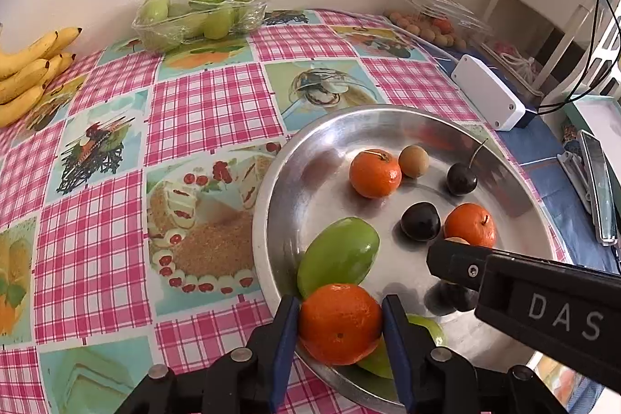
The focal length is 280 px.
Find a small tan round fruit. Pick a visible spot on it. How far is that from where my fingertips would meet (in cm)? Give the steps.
Where the fingertips would meet: at (337, 304), depth ≈ 13.1 cm
Small tan round fruit: at (413, 157), depth ≈ 21.2 cm
Forward = object depth − fingertip depth = 21.2 − 13.1 = 8.1 cm
Right of the fingertips ≈ 6.0 cm
Down from the fingertips ≈ -9.4 cm
Total distance = √(forward² + right² + down²) = √(8.1² + 6.0² + (-9.4)²) = 13.8 cm
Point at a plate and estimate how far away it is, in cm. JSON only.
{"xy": [305, 192], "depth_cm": 19.1}
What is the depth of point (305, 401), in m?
0.138
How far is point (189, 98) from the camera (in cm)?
22.5
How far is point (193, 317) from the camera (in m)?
0.147
